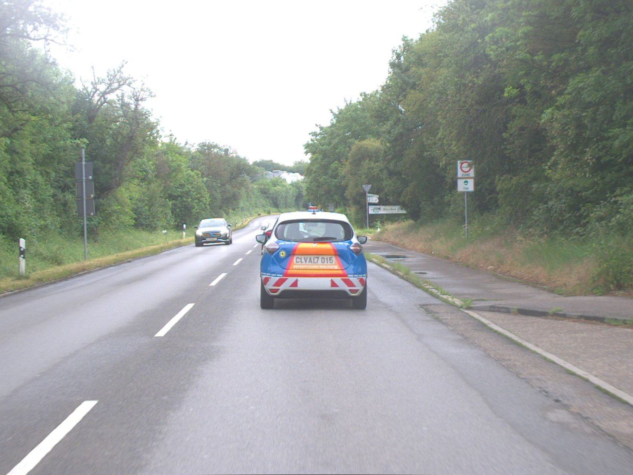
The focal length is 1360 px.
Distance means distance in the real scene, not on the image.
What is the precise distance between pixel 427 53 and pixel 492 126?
25.2 metres

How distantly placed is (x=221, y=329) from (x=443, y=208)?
40.9m

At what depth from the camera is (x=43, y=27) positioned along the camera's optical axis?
36.1 meters

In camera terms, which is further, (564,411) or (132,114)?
(132,114)

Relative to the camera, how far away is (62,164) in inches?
2304

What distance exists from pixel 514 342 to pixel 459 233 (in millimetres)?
33344

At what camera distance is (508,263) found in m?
33.2

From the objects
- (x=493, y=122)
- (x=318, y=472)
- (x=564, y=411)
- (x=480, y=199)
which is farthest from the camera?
(x=480, y=199)

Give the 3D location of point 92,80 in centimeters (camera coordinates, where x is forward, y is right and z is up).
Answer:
(6862, -1136, 793)

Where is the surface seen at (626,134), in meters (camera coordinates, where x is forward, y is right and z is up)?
(25.00, 5.70, 1.88)

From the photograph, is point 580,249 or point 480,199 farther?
point 480,199

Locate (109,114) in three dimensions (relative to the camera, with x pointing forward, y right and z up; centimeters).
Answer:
(6828, -1045, 614)

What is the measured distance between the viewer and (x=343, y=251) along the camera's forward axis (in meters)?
20.5

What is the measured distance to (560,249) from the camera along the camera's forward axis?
98.3 feet

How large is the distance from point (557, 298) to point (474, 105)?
608 inches

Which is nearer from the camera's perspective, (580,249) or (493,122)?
(580,249)

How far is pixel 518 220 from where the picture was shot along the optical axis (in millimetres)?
40031

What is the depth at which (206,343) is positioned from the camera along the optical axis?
625 inches

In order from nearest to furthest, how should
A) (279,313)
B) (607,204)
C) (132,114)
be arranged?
(279,313)
(607,204)
(132,114)

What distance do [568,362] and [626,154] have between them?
546 inches

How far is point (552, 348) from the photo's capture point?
51.4 ft

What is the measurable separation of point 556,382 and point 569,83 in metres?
18.2

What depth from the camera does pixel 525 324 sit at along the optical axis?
739 inches
